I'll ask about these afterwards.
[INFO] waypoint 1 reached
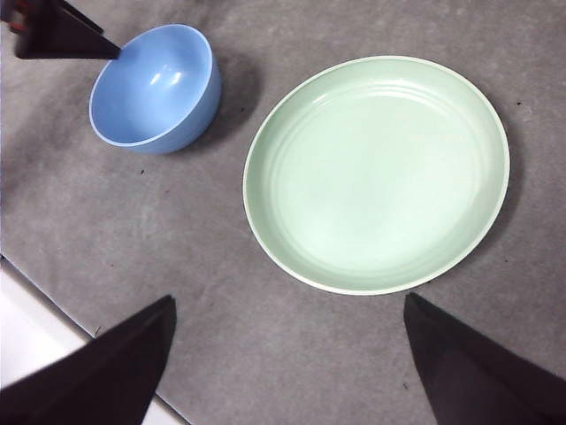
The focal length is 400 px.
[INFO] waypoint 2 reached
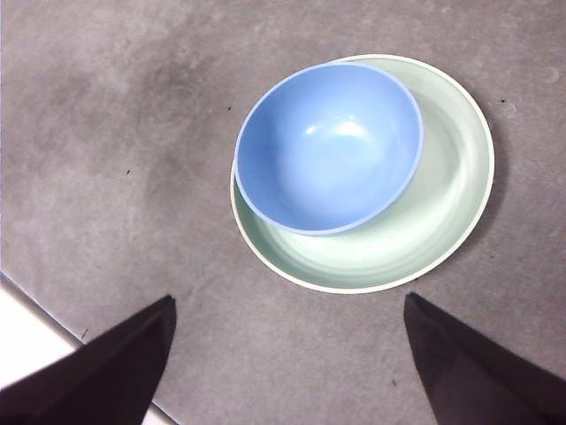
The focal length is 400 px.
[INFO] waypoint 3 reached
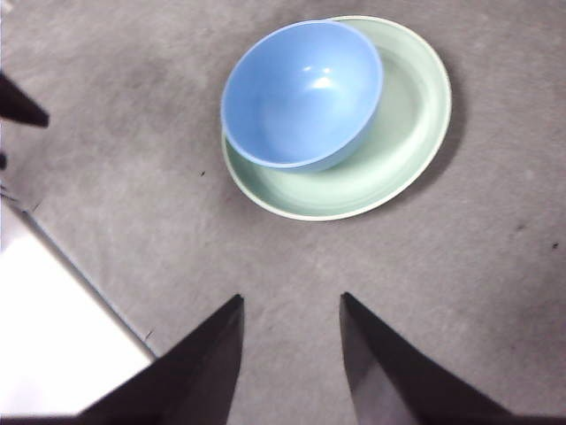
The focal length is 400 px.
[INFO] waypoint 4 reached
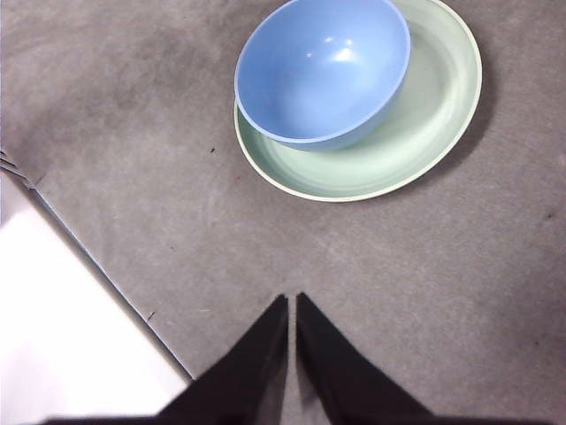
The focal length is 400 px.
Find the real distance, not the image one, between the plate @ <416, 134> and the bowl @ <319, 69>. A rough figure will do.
About 108 millimetres.
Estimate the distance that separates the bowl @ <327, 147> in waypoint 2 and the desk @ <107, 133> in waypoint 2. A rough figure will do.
About 248 millimetres.
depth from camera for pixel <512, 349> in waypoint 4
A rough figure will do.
About 251 millimetres.
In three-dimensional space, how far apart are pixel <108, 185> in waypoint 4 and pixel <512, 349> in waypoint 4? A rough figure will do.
About 371 millimetres.
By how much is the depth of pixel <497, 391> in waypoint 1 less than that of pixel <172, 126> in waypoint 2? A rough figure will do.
332 millimetres.
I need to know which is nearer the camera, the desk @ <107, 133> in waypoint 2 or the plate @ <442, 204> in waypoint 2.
The plate.
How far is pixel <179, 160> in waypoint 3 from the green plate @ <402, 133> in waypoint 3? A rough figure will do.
About 220 millimetres.
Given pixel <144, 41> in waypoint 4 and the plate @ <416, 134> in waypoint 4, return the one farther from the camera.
Pixel <144, 41> in waypoint 4.
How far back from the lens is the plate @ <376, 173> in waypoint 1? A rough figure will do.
About 323 millimetres.
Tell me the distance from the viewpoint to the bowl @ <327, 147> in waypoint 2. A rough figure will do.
About 345 millimetres.
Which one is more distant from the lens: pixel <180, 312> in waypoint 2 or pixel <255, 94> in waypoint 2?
Pixel <255, 94> in waypoint 2.
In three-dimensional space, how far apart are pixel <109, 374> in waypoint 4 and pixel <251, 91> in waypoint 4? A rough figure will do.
About 260 millimetres.
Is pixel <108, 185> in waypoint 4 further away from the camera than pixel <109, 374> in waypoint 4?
Yep.
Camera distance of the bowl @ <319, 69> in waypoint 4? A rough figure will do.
About 357 millimetres.
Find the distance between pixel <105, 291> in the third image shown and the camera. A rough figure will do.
About 380 millimetres.
